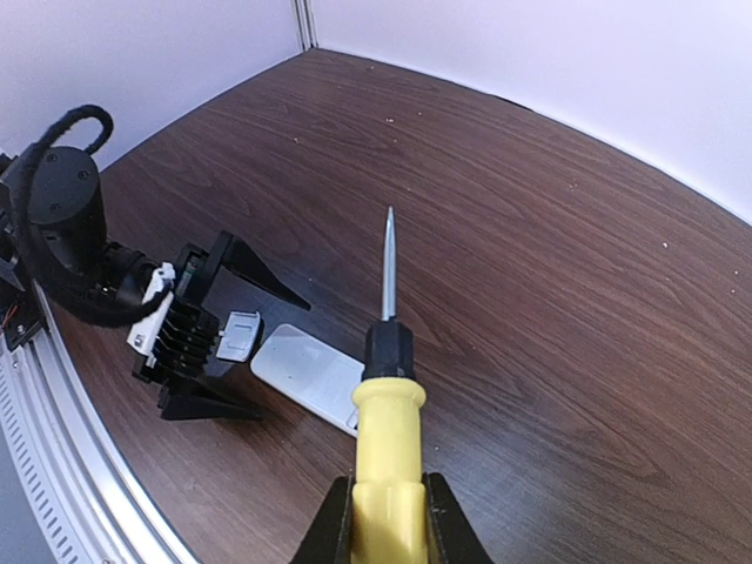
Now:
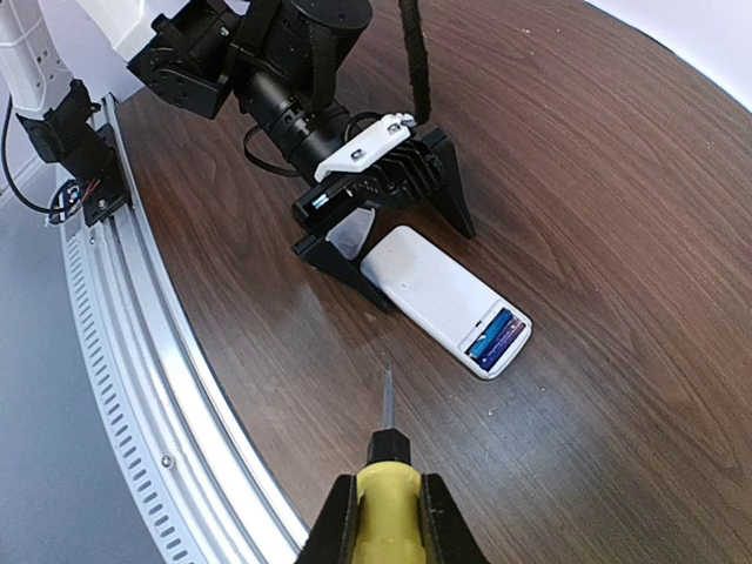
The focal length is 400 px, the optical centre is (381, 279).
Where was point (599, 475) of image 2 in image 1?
[512, 514]
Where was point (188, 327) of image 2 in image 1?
[110, 439]
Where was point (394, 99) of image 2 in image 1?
[270, 206]
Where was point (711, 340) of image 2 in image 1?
[600, 365]
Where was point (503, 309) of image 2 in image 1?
hidden
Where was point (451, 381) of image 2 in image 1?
[348, 456]
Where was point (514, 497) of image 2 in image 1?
hidden
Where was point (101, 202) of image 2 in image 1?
[20, 327]
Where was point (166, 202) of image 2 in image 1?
[78, 325]
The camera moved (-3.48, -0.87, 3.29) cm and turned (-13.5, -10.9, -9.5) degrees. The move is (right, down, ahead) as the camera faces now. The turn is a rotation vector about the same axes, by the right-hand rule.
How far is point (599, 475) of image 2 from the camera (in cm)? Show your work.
Match in image 1: (512, 514)
Lens distortion: too large to triangulate
Depth by eye ≈ 23.1 cm
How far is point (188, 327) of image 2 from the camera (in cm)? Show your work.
Match in image 1: (110, 439)
Lens distortion: too large to triangulate
Depth by eye ≈ 32.3 cm
